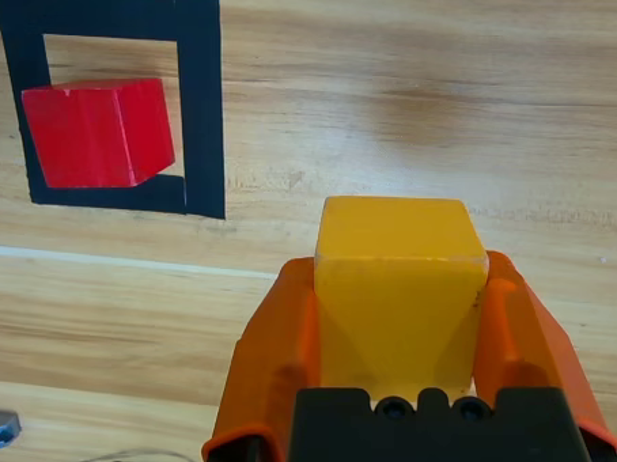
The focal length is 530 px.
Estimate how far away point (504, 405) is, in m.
0.080
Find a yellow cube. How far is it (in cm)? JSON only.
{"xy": [389, 292], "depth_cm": 12.5}
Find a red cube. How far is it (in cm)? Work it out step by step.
Pixel: (95, 131)
Edges: (92, 82), (106, 188)
Span in the image = sqrt((106 - 92)^2 + (188 - 82)^2) = 107 px
Physical span: about 4.2 cm
Depth = focal length * physical span / span in the image = 530 * 4.2 / 107 = 20.8 cm
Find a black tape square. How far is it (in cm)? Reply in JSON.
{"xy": [203, 95], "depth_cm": 24.3}
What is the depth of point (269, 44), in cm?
23.2
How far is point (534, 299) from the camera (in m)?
0.121
